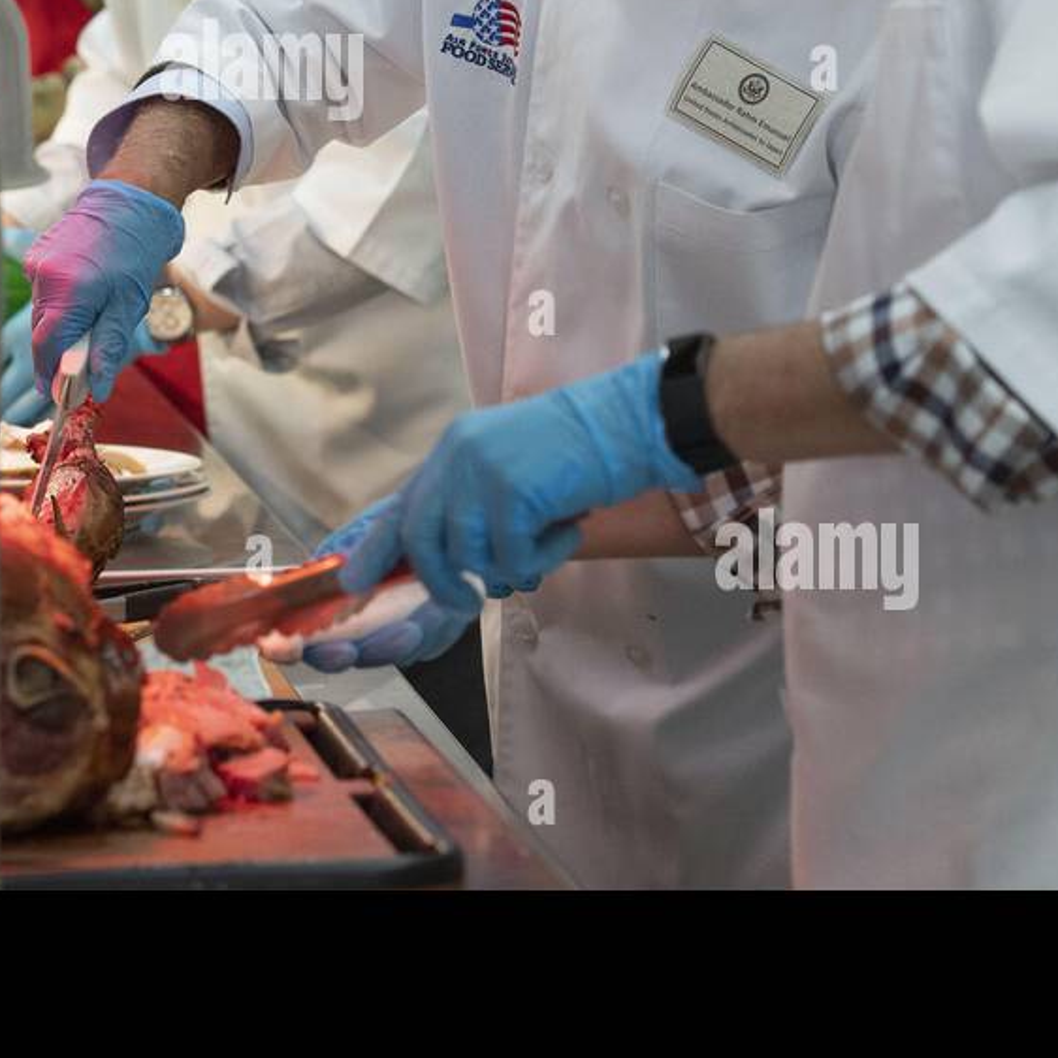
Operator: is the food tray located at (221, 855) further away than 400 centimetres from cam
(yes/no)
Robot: no
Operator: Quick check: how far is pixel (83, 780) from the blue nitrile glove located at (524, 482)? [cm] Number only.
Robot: 26
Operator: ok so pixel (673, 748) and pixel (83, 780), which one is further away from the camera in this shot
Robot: pixel (673, 748)
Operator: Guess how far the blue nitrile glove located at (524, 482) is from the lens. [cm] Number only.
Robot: 191
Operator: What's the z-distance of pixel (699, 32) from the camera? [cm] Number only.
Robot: 241
